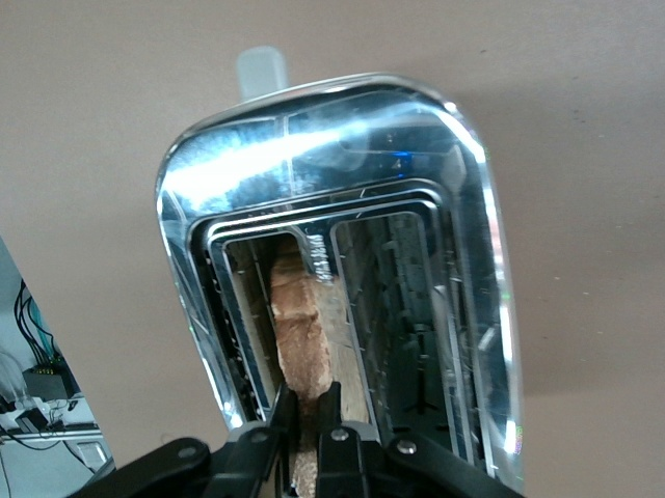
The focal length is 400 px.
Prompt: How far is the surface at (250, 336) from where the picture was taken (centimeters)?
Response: Maybe 19.3 centimeters.

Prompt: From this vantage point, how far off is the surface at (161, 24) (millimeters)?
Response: 332 millimeters, roughly.

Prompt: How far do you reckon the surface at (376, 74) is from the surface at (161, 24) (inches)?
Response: Straight line: 7.3 inches.

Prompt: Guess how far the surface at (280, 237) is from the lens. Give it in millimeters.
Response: It's 187 millimeters away.

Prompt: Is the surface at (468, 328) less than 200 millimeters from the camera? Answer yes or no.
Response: yes

